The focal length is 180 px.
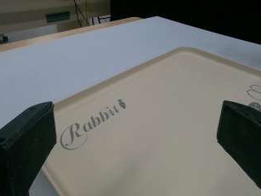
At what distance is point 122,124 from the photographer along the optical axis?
215 mm

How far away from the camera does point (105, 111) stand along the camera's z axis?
0.230 metres

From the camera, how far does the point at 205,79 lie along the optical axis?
320 millimetres

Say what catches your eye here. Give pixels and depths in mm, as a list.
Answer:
- tray (171, 135): 211 mm

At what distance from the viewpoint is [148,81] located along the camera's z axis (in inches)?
11.64

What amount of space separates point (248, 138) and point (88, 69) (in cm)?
27.7

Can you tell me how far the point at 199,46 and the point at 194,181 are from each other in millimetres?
370

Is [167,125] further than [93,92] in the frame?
No

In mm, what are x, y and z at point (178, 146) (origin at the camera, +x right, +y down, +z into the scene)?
(52, 53, 198)

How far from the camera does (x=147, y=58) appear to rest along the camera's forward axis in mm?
373

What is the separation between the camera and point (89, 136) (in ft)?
0.640

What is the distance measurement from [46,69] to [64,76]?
4.4 cm

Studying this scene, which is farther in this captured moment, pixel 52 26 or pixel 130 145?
pixel 52 26

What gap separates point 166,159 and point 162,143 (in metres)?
0.021

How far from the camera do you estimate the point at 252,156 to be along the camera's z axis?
76 mm

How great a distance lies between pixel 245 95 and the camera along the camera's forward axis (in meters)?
0.292

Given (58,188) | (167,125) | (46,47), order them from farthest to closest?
(46,47) → (167,125) → (58,188)

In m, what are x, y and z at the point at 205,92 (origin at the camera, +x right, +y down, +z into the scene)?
(0.118, -0.008, 0.288)
